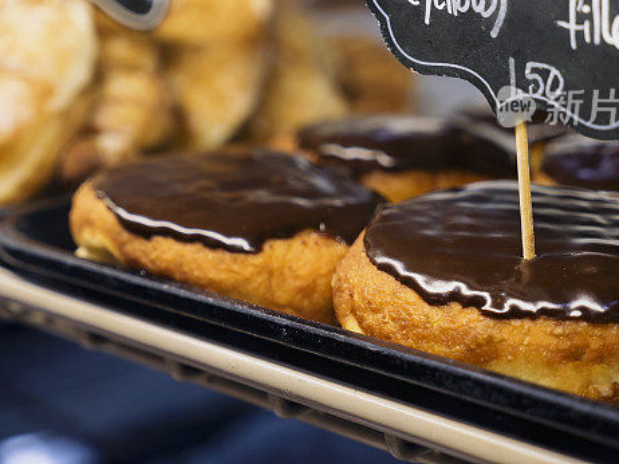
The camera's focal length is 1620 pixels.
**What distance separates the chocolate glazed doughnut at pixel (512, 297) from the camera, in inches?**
15.6 inches

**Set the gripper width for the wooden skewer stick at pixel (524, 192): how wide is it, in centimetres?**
0.3 centimetres

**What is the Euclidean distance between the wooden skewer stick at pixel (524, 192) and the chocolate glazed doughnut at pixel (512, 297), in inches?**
1.3 inches

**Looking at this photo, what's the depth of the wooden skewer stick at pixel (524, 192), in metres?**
0.415 metres

